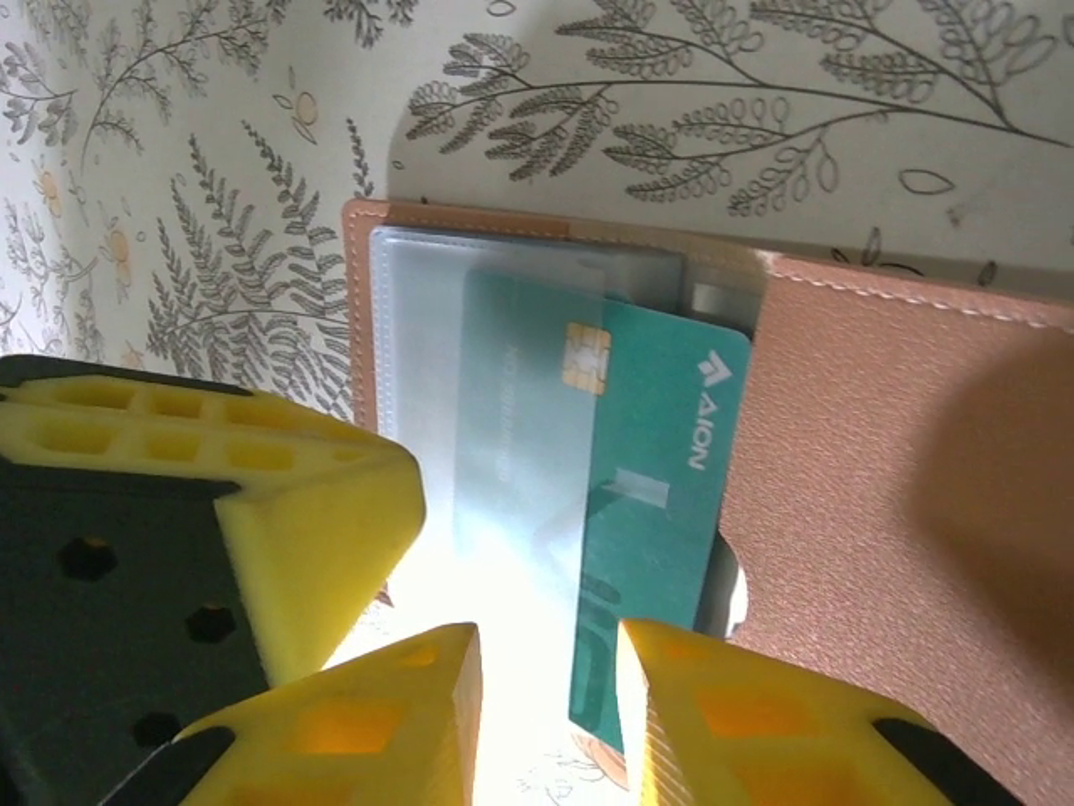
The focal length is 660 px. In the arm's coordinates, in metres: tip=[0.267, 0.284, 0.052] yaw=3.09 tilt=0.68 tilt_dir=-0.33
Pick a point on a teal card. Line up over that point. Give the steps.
Teal card: pixel (663, 487)
Spot straight below the gripper: (641, 576)
Offset right in the image ≈ 0.003 m
Offset up in the image ≈ 0.017 m
Image right, in the arm's axes = (cos(yaw), sin(yaw)) = (cos(3.09), sin(3.09)) = (-0.999, 0.052)
Image up, in the arm's axes = (-sin(yaw), cos(yaw)) = (-0.052, -0.999)
Move = offset right · image right + offset up · image up = 0.003 · (-0.999, 0.052) + 0.017 · (-0.052, -0.999) = (-0.004, -0.017) m
Target = tip + move = (0.267, 0.284) + (-0.004, -0.017) = (0.263, 0.267) m
Distance to move = √((-0.004)² + (-0.017)²) = 0.017 m
Lined up before moving (within 0.02 m)? 0.017 < 0.02, so yes
